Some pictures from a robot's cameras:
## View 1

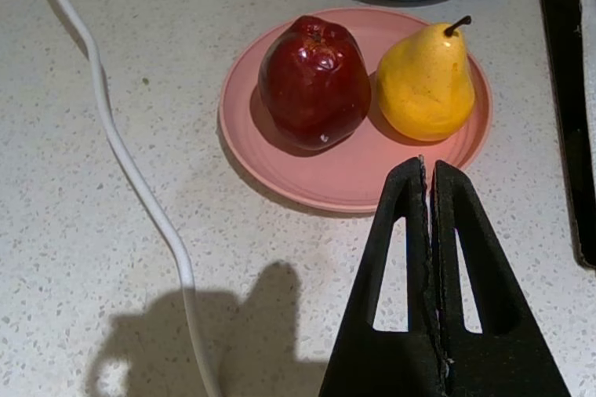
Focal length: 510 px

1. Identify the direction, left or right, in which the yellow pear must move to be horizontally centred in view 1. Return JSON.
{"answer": "left"}
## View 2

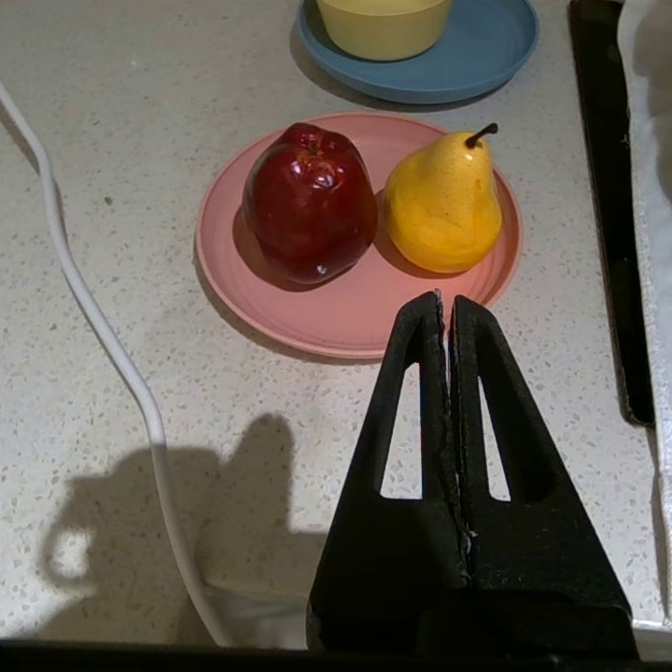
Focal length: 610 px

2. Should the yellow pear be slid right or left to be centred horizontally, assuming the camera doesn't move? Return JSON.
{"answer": "left"}
